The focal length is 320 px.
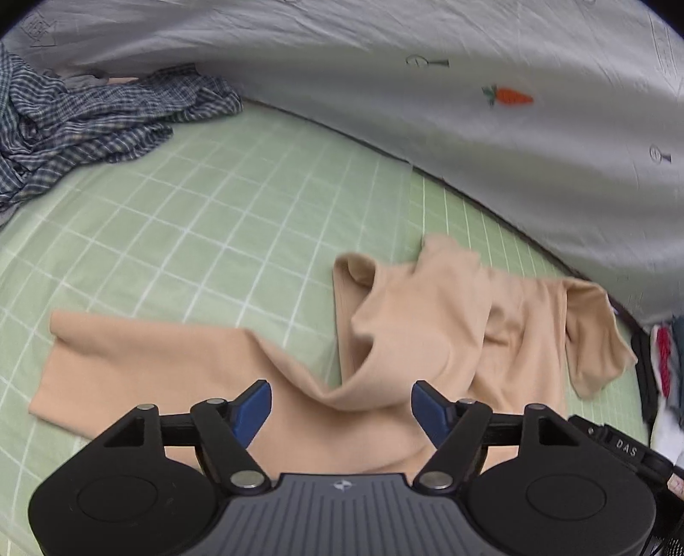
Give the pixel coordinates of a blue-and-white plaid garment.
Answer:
(86, 124)

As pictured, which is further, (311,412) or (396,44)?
(396,44)

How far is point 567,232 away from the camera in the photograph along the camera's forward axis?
0.45 metres

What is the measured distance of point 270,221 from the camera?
0.29 metres

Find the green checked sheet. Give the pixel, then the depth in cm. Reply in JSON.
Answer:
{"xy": [205, 223], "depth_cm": 26.1}

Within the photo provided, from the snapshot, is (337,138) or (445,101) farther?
(337,138)

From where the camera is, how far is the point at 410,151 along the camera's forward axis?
1.386 ft

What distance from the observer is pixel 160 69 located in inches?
12.45

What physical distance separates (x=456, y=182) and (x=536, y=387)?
0.33 m

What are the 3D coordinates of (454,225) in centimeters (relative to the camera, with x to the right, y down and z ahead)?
(15.8, -11.8, 41.5)

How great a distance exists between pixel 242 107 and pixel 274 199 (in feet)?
0.63

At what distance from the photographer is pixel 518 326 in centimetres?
32.7

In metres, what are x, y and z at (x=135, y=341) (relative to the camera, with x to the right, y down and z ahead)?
(-0.141, 0.021, 0.185)

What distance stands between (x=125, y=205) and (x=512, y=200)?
1.729ft

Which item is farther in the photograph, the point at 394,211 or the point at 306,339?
the point at 394,211

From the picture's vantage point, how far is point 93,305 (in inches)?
7.37

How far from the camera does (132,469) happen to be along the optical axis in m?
0.05

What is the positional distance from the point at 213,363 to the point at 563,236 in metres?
0.57

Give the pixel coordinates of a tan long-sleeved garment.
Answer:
[411, 338]

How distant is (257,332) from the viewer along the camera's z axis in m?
0.23
